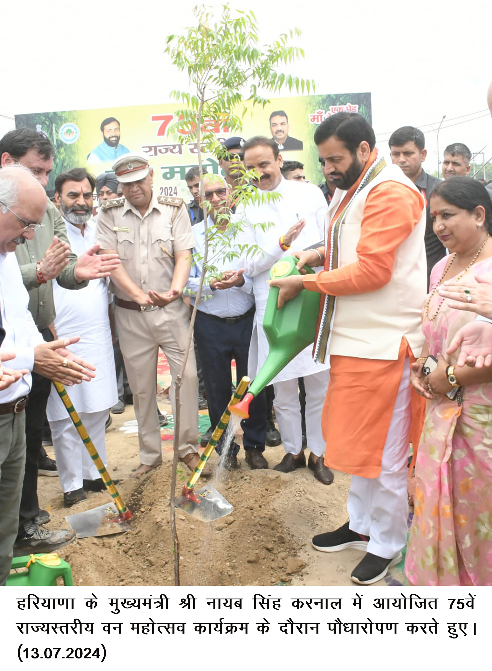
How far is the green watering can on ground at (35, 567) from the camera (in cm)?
227.5
